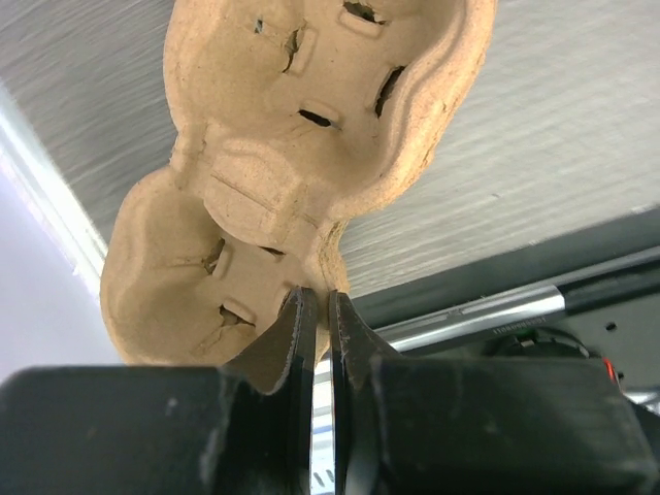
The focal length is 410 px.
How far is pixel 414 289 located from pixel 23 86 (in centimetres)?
26.0

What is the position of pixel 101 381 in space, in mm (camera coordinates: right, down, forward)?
(-19, 11, 33)

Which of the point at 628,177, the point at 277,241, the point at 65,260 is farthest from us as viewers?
the point at 65,260

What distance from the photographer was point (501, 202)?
0.232 metres

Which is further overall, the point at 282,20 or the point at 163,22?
the point at 163,22

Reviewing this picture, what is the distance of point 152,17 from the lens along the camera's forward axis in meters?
0.208

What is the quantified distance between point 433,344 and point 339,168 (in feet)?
0.537

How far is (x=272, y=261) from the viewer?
0.179 m

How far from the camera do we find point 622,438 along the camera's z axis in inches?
1.22

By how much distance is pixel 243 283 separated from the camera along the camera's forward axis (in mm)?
194

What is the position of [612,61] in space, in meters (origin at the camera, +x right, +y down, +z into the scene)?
(0.139, -0.093, 0.199)

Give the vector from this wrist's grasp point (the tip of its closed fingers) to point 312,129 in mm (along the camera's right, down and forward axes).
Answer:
(-4, -69, 23)

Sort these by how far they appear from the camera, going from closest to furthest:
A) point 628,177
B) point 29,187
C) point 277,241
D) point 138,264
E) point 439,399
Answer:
point 439,399
point 277,241
point 138,264
point 628,177
point 29,187

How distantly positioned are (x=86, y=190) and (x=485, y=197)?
242 millimetres

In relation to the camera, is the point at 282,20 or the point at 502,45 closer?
the point at 282,20

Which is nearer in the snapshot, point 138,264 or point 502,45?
point 138,264

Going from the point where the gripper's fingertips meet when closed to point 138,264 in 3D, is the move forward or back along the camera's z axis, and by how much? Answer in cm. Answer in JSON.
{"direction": "forward", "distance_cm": 2.8}

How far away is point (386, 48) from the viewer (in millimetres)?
163

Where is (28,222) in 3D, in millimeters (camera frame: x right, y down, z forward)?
(-207, -19, 274)

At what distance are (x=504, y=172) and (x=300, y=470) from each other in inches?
7.93

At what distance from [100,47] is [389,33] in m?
0.160

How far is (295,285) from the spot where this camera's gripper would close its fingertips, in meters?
0.022

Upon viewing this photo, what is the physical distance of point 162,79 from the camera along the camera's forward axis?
0.220 meters

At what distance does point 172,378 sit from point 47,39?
0.262m

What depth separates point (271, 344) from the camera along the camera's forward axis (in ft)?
0.303

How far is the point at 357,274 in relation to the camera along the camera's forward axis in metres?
0.258

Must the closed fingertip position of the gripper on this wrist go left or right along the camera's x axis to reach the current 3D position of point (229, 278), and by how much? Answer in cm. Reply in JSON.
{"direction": "left", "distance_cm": 4.7}
